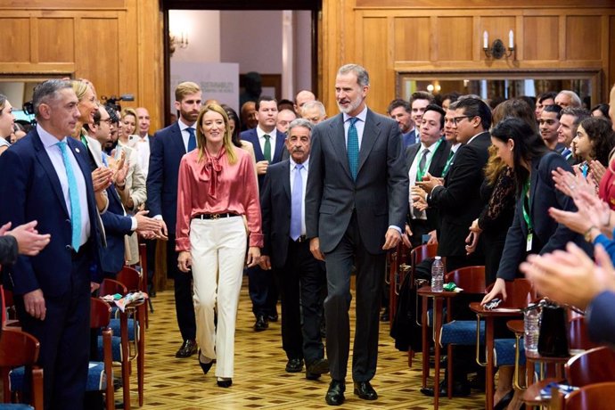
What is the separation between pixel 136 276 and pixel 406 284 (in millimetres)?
2088

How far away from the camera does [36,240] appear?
4.54 meters

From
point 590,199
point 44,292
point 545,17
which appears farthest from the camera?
point 545,17

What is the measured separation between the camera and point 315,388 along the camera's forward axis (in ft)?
24.9

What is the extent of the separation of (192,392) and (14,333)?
279cm

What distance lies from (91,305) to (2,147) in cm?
141

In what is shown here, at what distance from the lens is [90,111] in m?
6.69

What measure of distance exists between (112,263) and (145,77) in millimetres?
6177

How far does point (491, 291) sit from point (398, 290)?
9.48ft

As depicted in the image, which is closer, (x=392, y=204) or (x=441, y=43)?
(x=392, y=204)

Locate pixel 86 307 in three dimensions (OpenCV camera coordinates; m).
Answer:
(-1.12, 0.52, 5.69)

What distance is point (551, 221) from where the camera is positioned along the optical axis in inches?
239

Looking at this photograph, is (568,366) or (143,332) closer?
(568,366)

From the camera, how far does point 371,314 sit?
7.15 m

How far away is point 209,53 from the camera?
2067 centimetres

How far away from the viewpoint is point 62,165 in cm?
562

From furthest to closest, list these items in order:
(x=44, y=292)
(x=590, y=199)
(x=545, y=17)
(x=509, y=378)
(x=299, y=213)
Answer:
(x=545, y=17)
(x=299, y=213)
(x=509, y=378)
(x=44, y=292)
(x=590, y=199)

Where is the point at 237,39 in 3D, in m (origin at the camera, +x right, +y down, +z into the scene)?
(-1.39, -3.30, 22.33)

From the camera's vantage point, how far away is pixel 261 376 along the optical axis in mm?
8008

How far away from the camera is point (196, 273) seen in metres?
7.64

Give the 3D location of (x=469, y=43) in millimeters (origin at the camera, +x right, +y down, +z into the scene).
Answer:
(1863, -1863, 12898)

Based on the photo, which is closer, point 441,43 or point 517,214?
point 517,214

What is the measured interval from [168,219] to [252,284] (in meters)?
1.37
